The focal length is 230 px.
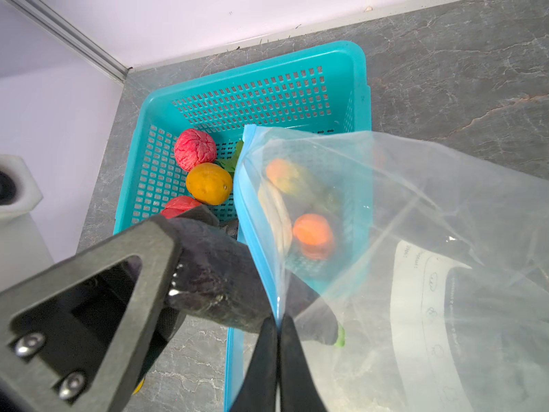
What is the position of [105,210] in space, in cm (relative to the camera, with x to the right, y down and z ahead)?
(-39.0, 0.8, 53.7)

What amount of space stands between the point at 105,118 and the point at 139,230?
0.70m

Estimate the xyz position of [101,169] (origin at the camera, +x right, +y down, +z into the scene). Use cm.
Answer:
(-43.4, -8.6, 57.9)

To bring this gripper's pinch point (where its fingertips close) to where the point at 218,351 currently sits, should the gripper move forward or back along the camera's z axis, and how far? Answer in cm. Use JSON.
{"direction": "forward", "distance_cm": 26.3}

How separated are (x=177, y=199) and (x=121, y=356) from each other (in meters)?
0.31

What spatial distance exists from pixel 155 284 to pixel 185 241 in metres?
0.02

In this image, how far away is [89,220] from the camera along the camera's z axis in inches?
21.80

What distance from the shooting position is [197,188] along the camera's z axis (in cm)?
36.5

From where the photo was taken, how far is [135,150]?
0.37m

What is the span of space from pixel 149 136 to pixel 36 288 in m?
0.35

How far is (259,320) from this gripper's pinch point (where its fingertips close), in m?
0.02

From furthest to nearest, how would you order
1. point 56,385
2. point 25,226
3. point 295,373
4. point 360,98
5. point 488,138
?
point 488,138, point 360,98, point 25,226, point 56,385, point 295,373

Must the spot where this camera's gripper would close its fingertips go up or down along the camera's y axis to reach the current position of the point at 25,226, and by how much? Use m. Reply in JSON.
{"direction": "up", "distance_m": 0.037}

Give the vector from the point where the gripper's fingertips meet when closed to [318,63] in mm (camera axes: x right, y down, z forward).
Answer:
(54, -212, 181)

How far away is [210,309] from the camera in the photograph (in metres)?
0.10

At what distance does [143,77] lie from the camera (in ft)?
1.94

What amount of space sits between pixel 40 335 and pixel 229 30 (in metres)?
0.55

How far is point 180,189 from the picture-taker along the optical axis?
43.2 centimetres

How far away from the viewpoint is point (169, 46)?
0.54m

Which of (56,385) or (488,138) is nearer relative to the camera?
(56,385)

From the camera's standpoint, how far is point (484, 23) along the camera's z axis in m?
0.30

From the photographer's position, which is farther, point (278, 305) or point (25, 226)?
point (25, 226)

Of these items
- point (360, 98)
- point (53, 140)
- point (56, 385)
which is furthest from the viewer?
point (53, 140)

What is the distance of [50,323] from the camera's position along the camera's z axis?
9.5 cm

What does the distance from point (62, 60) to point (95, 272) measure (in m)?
0.71

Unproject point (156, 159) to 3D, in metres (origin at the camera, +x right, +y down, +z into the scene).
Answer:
(-0.201, -0.075, 0.393)

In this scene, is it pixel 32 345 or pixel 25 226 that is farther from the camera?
pixel 25 226
